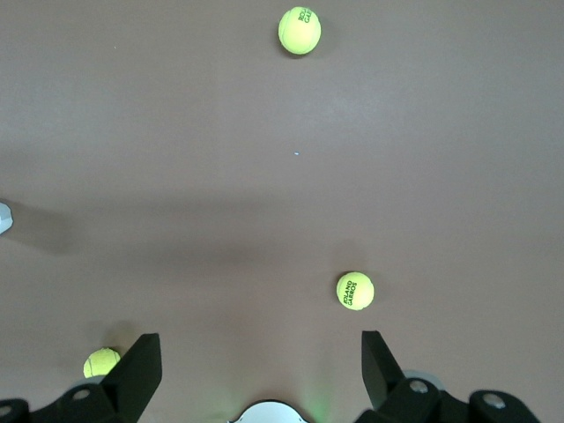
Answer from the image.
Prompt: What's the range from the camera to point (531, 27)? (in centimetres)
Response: 57.6

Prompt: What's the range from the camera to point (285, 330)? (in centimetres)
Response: 69.1

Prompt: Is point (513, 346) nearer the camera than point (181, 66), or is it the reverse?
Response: point (181, 66)

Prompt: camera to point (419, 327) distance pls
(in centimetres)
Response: 68.7

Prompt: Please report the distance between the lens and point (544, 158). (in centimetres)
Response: 61.8

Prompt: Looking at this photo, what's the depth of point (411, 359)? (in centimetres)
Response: 70.1

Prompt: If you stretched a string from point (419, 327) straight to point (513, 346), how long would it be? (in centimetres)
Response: 20.2

